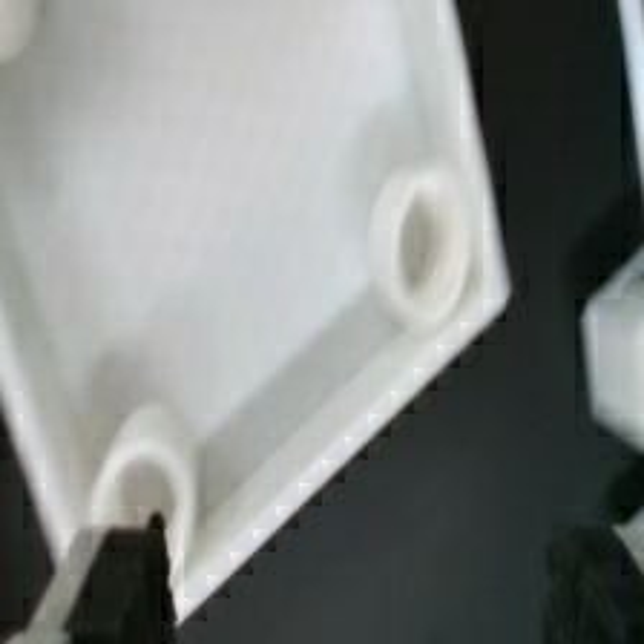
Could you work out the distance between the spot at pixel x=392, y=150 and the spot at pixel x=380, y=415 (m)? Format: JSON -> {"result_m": 0.064}
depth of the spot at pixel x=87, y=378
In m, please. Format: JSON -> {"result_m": 0.171}
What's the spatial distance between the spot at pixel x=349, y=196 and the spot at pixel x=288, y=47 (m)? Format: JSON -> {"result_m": 0.041}
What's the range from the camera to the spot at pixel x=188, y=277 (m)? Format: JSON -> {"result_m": 0.177}
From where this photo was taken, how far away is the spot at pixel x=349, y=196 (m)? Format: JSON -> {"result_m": 0.189}
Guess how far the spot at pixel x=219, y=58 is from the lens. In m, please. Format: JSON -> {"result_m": 0.173}
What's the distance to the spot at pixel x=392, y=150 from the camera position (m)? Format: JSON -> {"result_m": 0.192}
